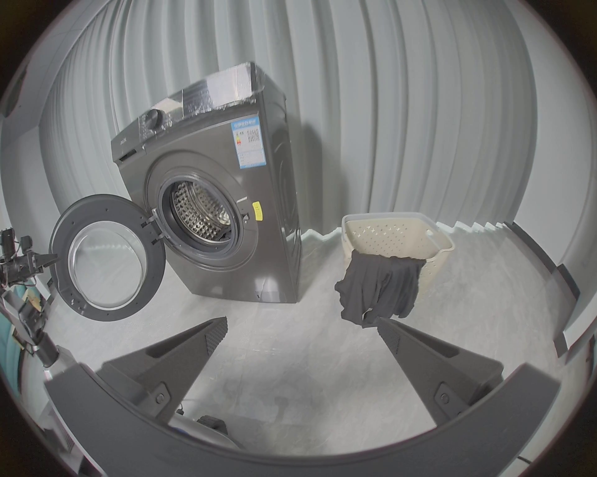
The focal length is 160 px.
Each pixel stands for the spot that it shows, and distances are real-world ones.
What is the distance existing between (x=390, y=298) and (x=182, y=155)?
740mm

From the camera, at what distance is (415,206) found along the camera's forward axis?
0.92 meters

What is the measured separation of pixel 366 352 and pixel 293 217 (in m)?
0.61

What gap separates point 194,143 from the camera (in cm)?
32.7

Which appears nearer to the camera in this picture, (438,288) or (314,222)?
(438,288)

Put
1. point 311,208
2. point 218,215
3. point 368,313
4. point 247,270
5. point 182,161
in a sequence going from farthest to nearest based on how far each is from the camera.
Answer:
point 311,208 > point 218,215 > point 247,270 > point 368,313 > point 182,161

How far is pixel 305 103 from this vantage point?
0.69 m

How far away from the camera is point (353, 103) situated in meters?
0.66

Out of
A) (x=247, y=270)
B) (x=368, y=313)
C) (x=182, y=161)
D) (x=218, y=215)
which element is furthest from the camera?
(x=218, y=215)

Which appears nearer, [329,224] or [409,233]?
[409,233]

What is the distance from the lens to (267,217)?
44.7 centimetres

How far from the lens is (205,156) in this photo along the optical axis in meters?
0.35

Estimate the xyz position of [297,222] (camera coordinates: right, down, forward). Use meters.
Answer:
(-0.009, -0.077, 0.786)

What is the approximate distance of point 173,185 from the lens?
467mm

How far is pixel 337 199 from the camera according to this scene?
1016mm

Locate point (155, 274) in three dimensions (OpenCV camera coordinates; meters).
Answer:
(-0.568, 0.147, 0.501)

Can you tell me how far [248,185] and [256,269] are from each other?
31.4 centimetres

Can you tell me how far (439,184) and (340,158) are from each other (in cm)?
70.1

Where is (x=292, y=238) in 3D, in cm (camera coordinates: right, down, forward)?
(-2.6, 0.1, 61.6)

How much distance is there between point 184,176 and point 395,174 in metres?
1.01

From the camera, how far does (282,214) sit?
1.552 feet

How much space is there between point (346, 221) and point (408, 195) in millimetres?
630

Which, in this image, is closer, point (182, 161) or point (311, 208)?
point (182, 161)
